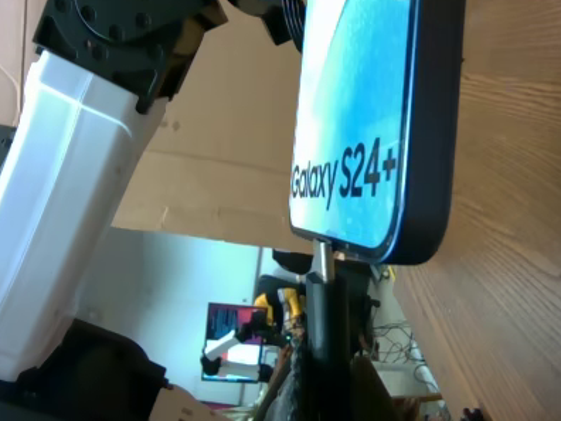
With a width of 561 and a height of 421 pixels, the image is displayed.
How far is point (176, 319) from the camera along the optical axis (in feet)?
12.052

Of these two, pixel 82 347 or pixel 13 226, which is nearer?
pixel 13 226

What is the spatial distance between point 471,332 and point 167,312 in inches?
133.08

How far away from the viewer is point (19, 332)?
262 millimetres

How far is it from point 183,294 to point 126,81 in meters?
3.536

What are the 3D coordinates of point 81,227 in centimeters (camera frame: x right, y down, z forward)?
(-10.1, 0.9, 25.1)

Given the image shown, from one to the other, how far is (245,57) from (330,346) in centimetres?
69.6

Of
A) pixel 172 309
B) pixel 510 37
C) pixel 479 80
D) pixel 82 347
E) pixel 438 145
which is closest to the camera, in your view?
pixel 438 145

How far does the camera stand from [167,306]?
3665 millimetres

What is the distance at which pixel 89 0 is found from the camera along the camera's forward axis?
21.8 centimetres

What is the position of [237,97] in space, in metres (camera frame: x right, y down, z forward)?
(-0.065, -0.179, 0.741)

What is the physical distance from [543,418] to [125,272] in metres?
3.573

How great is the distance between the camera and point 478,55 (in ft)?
2.028

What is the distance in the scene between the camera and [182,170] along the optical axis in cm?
77.8

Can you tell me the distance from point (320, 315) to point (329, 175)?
0.089 feet

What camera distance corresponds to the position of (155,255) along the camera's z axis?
3616 mm

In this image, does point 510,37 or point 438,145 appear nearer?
point 438,145

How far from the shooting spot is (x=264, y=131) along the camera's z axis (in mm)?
746

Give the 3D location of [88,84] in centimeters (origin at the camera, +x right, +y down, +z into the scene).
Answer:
(-8.9, -5.9, 22.9)

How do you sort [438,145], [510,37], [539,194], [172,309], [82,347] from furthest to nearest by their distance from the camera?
[172,309] > [510,37] > [539,194] > [82,347] > [438,145]

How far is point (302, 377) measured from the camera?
7.9cm

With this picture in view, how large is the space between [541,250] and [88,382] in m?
0.391
